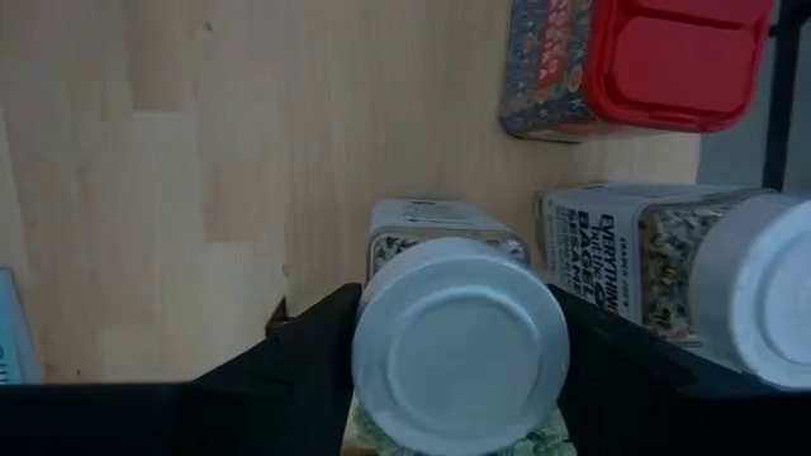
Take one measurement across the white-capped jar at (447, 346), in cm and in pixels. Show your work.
Physical size ≈ 4.4 cm
Edges: (352, 346), (569, 346)
Size in pixels = 569 − 352 = 217 px
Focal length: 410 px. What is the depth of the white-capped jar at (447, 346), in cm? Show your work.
Depth = focal length × physical size / size in pixels = 410 × 4.4 / 217 = 8.3 cm
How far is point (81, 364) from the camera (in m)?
0.32
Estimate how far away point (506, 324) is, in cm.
8.1
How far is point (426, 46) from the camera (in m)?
0.18
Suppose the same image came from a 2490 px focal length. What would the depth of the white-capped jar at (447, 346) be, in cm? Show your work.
Depth = focal length × physical size / size in pixels = 2490 × 4.4 / 217 = 50.5 cm
